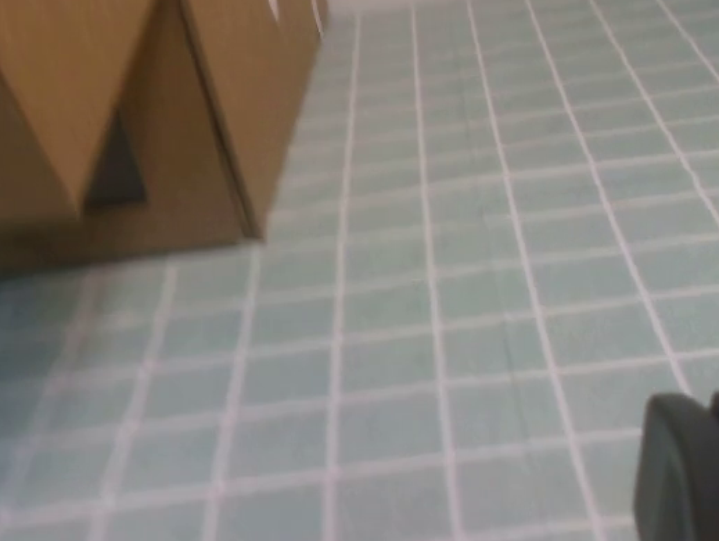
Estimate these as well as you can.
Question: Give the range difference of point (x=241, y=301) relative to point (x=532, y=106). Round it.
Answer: -12 centimetres

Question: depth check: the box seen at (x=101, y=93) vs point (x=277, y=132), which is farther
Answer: Point (x=277, y=132)

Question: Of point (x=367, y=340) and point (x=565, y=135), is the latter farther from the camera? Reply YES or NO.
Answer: YES

